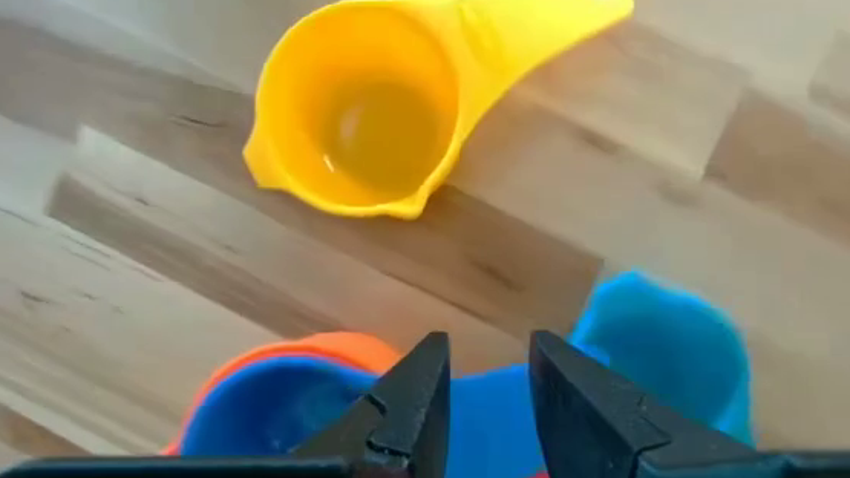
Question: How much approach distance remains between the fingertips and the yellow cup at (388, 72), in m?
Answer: Approximately 0.115 metres

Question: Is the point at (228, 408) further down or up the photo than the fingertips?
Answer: Down

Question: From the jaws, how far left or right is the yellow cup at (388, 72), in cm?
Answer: 3.5 centimetres left

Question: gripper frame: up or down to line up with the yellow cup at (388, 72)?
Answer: Up

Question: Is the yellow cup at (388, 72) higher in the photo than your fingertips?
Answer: Yes

